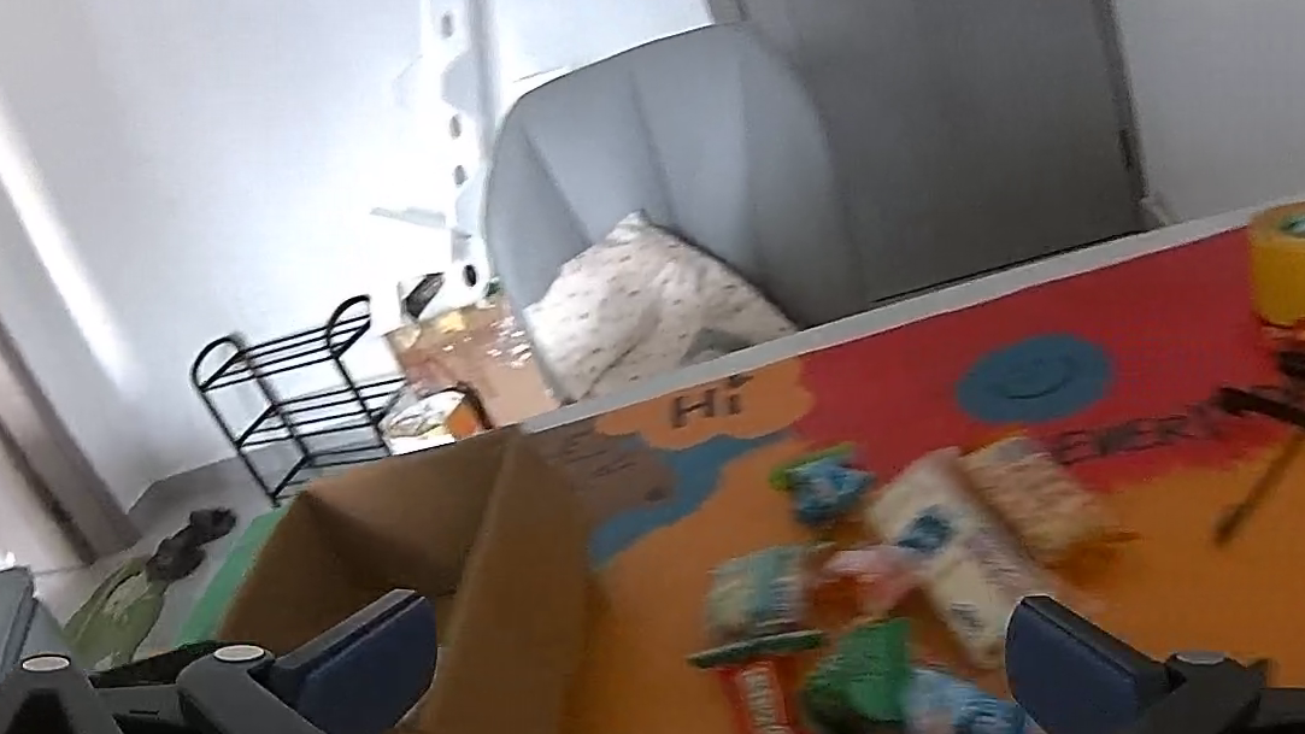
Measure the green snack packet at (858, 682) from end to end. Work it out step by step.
Real span ≈ 4.4 cm
Edge pixels: (802, 701), (909, 665)
Span in the image = √((909 − 802)² + (701 − 665)²) = 113 px
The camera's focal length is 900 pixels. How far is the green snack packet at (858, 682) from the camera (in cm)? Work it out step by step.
Depth = focal length × real span / span in the image = 900 × 4.4 / 113 = 35.0 cm
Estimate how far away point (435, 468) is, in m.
0.47
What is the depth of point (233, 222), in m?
2.19
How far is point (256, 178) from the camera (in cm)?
212.1
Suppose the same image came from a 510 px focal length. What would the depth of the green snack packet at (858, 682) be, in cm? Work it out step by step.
Depth = focal length × real span / span in the image = 510 × 4.4 / 113 = 19.9 cm
